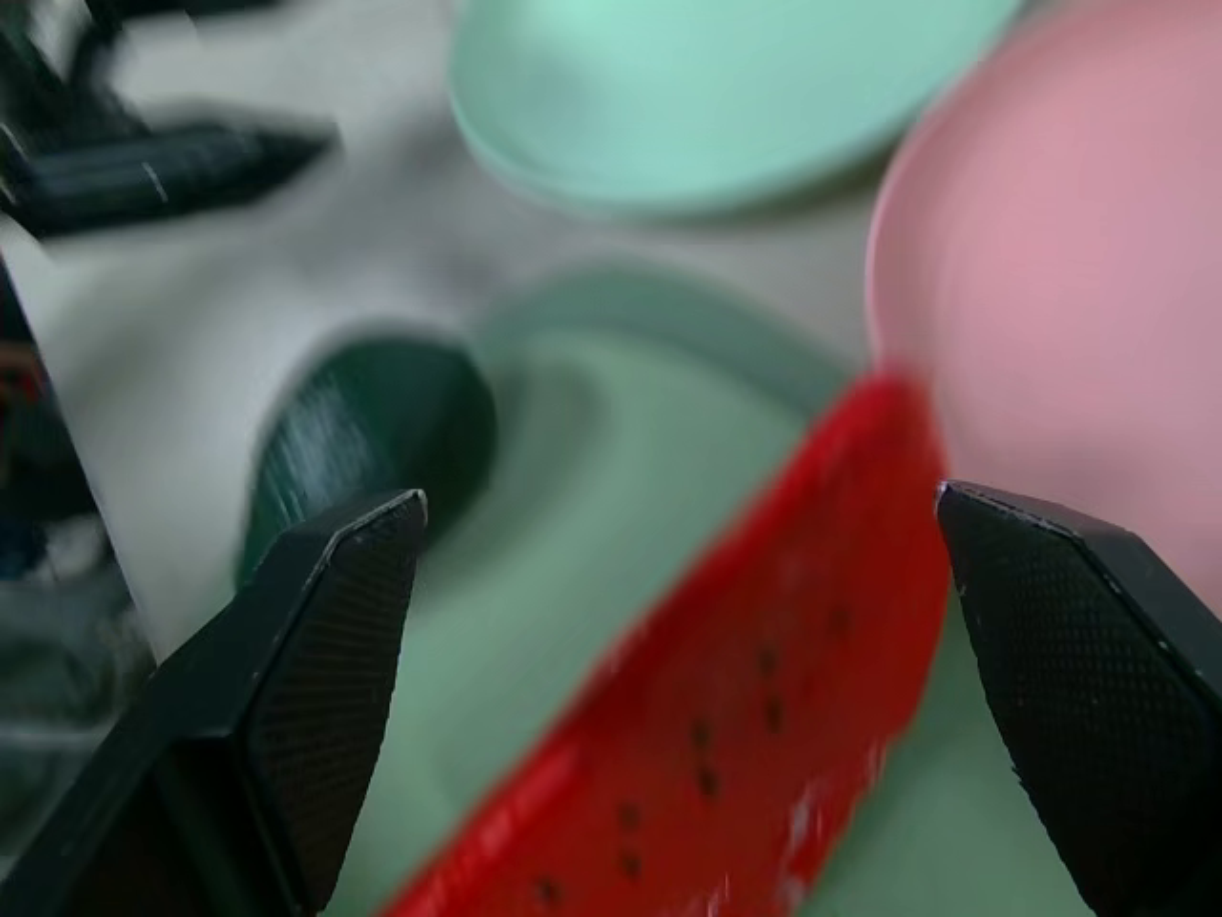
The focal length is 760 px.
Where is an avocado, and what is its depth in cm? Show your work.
Pixel: (365, 461)
Endpoints: (257, 475), (492, 411)
Size in the image = √((492 − 257)² + (475 − 411)²) = 244 px
Real size ≈ 6.2 cm
Distance = focal length × real size ÷ size in the image = 760 × 6.2 ÷ 244 = 19.3 cm
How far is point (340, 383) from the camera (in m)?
0.187
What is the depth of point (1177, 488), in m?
0.153
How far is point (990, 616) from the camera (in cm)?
8.8
